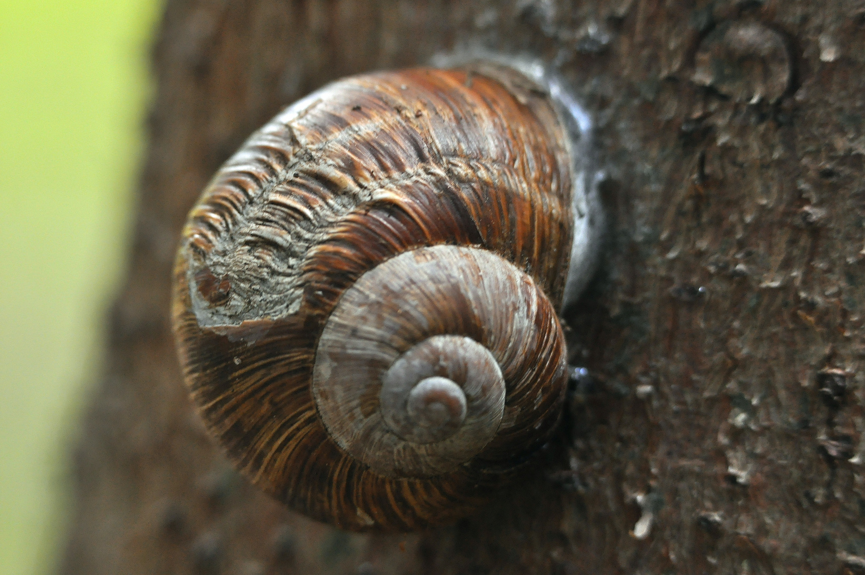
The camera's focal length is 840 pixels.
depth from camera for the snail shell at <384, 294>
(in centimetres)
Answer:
6.5 centimeters
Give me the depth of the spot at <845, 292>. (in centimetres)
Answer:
7.3 centimeters
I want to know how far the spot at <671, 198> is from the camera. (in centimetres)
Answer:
8.3 centimeters
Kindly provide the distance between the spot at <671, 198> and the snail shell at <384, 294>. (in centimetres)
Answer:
3.4 centimeters
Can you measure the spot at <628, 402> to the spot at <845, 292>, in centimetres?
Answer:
2.2 centimeters
